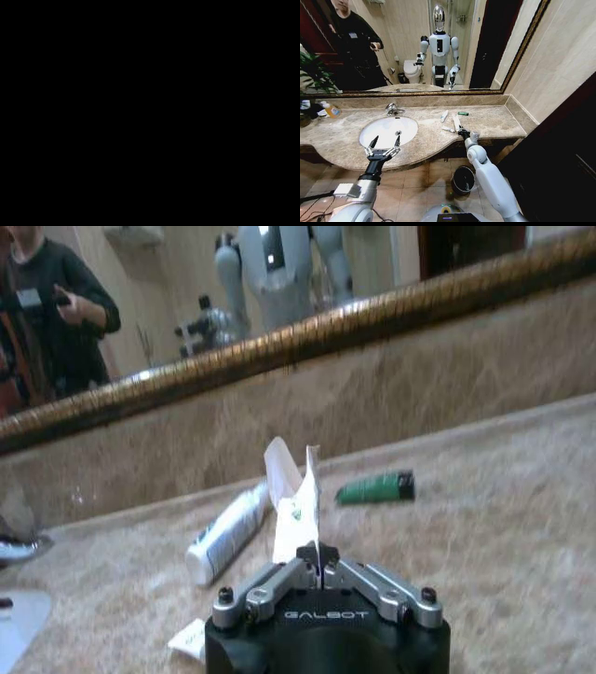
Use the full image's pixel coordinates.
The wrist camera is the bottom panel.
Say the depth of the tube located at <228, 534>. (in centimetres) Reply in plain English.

Relative to the camera, the tube located at <228, 534> sits at a depth of 35.7 centimetres.

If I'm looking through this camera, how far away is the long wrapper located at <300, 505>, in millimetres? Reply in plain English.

The long wrapper located at <300, 505> appears at a camera distance of 266 millimetres.

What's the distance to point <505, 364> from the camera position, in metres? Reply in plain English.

Measured from the camera, point <505, 364> is 0.454 metres away.

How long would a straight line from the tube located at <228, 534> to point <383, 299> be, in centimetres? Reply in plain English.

The distance from the tube located at <228, 534> to point <383, 299> is 32.3 centimetres.

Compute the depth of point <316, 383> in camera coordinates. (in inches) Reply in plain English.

Point <316, 383> appears at a camera distance of 19.1 inches.

